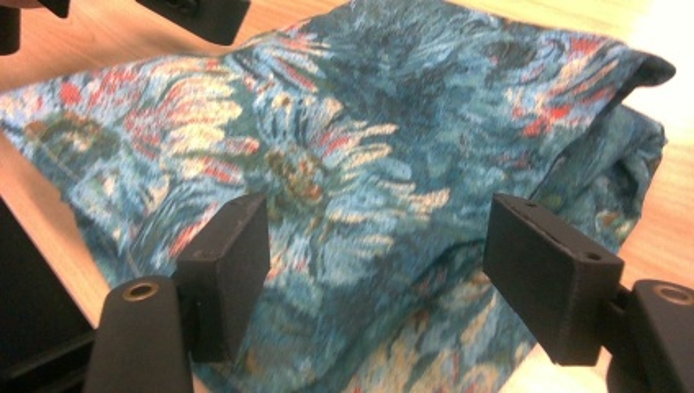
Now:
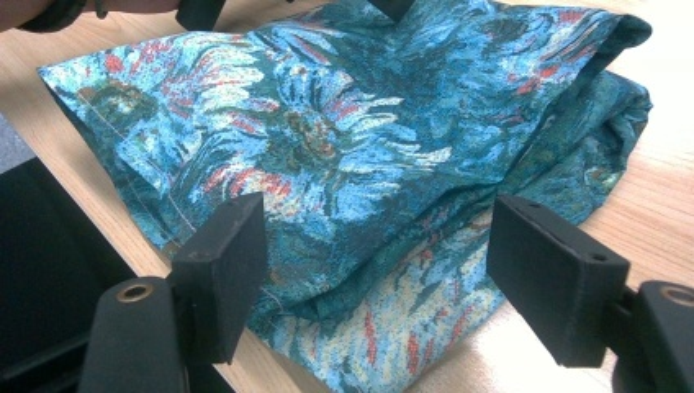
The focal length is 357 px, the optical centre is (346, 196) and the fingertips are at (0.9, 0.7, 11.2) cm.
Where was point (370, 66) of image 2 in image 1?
[362, 88]
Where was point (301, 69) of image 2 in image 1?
[285, 99]
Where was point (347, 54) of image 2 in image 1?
[336, 77]
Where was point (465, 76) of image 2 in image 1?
[466, 106]
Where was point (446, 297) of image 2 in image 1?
[444, 373]
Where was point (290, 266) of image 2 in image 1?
[269, 347]
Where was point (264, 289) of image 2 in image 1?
[239, 381]
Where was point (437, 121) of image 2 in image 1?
[435, 158]
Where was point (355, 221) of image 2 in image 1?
[344, 286]
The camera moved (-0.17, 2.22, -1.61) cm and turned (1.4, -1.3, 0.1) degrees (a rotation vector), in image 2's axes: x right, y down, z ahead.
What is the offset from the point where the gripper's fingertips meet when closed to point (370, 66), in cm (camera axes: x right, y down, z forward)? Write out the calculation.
Match in image 1: (362, 88)
Lens distortion: small
Corrected for the turn = (362, 88) rotated by (-1.4, 1.3, -0.1) degrees = (370, 97)
Shift in y = 97 - 66 = 31 px
Pixels from centre = 97 - 196 = -99 px
Depth = (focal length * move down - pixels from centre * move ahead) / shift = (357 * 2.22 - (-99) * (-1.61)) / 31 = (792.54 - 159.39) / 31 = 633.15 / 31 = 20.4 cm
Right of the camera = (x - centre x) * depth / focal length = (370 - 346) * 20.4 / 357 = 1.4 cm
Down from the camera = (y - centre y) * depth / focal length = (66 - 196) * 20.4 / 357 = -7.4 cm
From the fingertips = (right, down, depth) - fingertips = (1.4, -7.4, 20.4) - (0.9, 0.7, 11.2) = (0.5, -8.1, 9.2) cm
Between the fingers? no
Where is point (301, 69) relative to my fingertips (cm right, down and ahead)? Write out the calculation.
Match in image 1: (285, 99)
Lens distortion: small
Corrected for the turn = (285, 99) rotated by (-1.4, 1.3, -0.1) degrees = (294, 109)
Shift in y = 109 - 69 = 40 px
Pixels from centre = 109 - 196 = -87 px
Depth = (focal length * move down - pixels from centre * move ahead) / shift = (357 * 2.22 - (-87) * (-1.61)) / 40 = (792.54 - 140.07) / 40 = 652.47 / 40 = 16.3 cm
Right of the camera = (x - centre x) * depth / focal length = (301 - 346) * 16.3 / 357 = -2.1 cm
Down from the camera = (y - centre y) * depth / focal length = (69 - 196) * 16.3 / 357 = -5.8 cm
From the fingertips = (right, down, depth) - fingertips = (-2.1, -5.8, 16.3) - (0.9, 0.7, 11.2) = (-3.0, -6.5, 5.1) cm
Between the fingers? no
